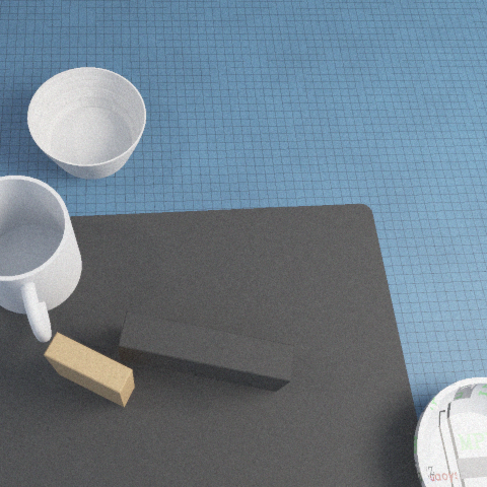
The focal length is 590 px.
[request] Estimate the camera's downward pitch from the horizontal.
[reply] approx. 66°
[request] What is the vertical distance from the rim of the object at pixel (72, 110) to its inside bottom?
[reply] approx. 0.042 metres
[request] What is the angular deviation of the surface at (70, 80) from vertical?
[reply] approx. 14°
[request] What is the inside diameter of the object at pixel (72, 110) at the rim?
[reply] approx. 0.099 metres
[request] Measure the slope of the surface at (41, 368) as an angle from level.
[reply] approx. 0°
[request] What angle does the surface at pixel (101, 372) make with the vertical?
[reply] approx. 90°
